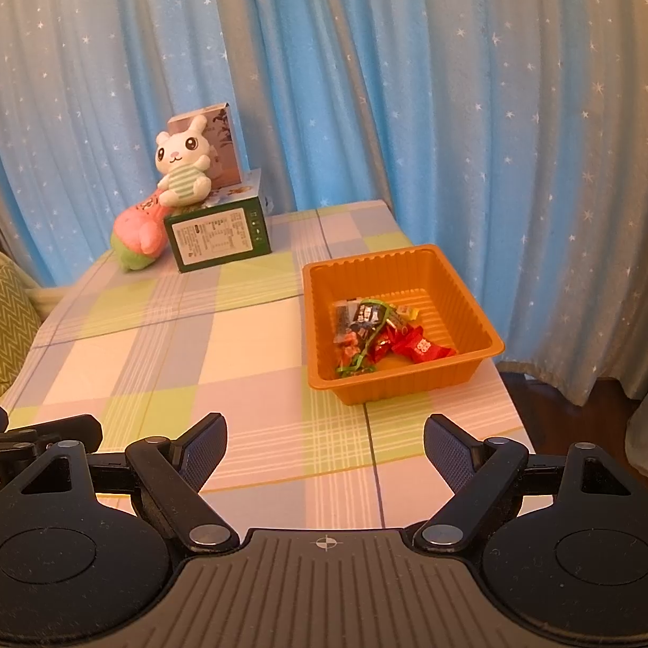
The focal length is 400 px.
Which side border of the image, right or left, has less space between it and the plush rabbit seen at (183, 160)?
left
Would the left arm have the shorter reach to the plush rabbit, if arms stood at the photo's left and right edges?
yes
